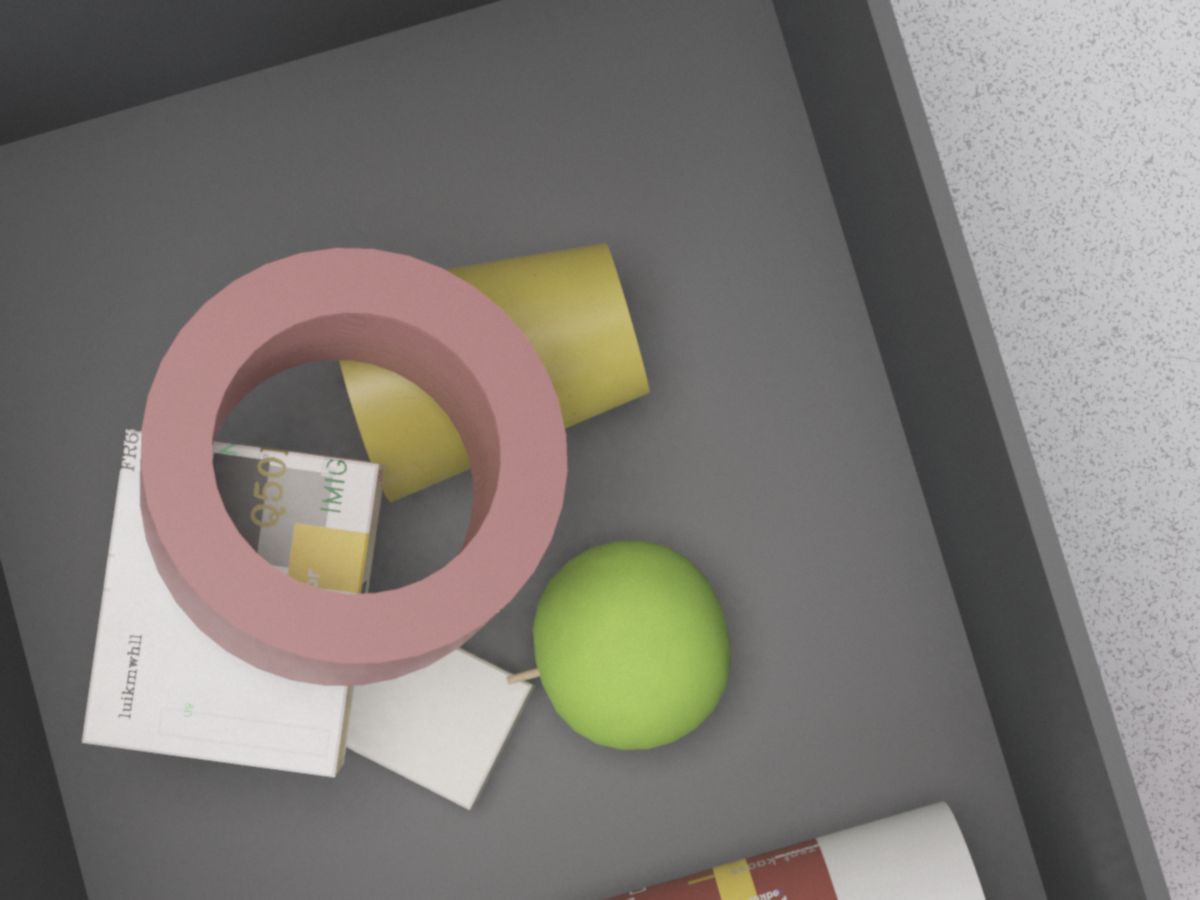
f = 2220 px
Test: the roll of tape width greater than 0.22 meters? Write 1 for yes and 0 for no.

0

